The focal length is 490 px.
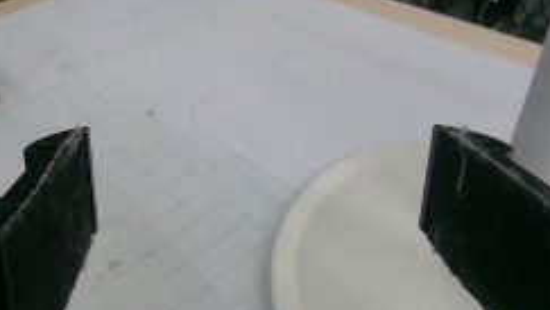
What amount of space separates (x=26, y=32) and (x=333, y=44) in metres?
0.329

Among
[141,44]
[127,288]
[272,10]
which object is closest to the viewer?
[127,288]

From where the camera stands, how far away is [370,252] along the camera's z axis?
265mm

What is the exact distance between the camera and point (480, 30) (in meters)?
0.474

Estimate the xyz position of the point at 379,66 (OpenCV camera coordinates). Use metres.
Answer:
(0.084, -0.074, 0.421)

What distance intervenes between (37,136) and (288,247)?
0.225 m

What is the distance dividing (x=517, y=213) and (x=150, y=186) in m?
0.268

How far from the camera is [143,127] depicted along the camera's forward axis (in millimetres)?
368

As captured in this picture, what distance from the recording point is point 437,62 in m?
0.420

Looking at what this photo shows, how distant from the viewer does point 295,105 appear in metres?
0.383

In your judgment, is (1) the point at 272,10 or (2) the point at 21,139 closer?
(2) the point at 21,139

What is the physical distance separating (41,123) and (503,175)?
1.219 feet

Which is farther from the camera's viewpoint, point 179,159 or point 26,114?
point 26,114

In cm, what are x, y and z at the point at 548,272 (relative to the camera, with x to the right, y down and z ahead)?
(3.8, 1.6, 7.4)

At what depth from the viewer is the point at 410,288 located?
9.76 inches

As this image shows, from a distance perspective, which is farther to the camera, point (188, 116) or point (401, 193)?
point (188, 116)

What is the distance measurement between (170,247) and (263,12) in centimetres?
30.8

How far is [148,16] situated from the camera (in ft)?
1.691

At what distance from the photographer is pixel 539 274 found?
0.076 metres

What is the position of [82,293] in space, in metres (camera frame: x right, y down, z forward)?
(-0.105, 0.076, 0.260)

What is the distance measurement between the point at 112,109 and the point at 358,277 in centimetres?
24.1

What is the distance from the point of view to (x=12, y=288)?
0.062 m

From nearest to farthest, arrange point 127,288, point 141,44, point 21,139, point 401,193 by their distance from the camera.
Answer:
1. point 127,288
2. point 401,193
3. point 21,139
4. point 141,44
